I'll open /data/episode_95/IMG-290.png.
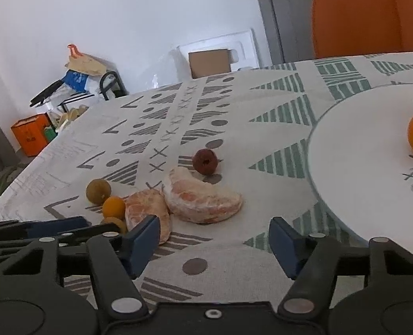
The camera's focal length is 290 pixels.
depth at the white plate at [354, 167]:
21 centimeters
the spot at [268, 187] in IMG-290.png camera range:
24 centimeters
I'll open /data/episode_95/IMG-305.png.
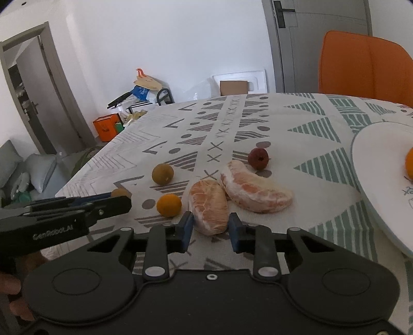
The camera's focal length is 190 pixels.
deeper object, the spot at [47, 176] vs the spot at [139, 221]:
The spot at [47, 176]
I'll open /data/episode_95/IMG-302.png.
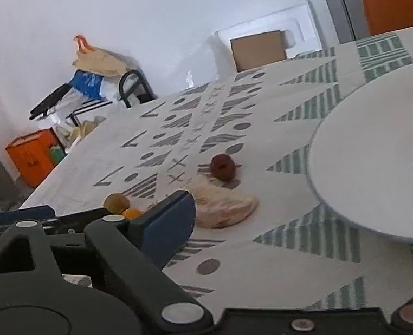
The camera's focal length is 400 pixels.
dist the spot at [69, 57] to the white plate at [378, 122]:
215 centimeters
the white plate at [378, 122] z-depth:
30 centimeters
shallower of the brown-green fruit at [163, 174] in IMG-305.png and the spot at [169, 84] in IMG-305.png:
The brown-green fruit at [163, 174] in IMG-305.png
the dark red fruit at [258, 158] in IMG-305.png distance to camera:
21 centimeters
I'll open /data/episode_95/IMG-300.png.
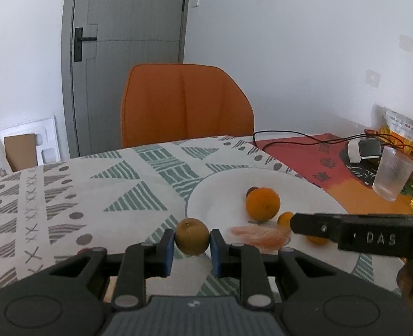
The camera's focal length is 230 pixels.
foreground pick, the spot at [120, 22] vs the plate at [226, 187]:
The plate at [226, 187]
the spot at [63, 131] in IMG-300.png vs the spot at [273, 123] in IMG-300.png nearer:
The spot at [273, 123] in IMG-300.png
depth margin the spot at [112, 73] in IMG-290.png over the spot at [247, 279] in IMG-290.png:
161 centimeters
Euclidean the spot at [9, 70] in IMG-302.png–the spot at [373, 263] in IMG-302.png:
264 centimeters
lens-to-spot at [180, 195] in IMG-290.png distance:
24 centimeters
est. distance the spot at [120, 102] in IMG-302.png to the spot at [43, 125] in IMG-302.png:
60 centimeters
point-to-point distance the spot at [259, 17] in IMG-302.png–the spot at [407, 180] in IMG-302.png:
160 centimeters
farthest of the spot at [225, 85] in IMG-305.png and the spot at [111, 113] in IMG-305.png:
The spot at [111, 113] in IMG-305.png
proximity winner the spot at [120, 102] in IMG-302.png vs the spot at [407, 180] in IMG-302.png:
The spot at [407, 180] in IMG-302.png
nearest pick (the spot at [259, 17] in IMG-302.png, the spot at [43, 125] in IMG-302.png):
The spot at [259, 17] in IMG-302.png
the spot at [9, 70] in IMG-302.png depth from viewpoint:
237 centimeters
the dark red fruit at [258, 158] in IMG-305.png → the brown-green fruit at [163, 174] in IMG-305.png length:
11 centimeters
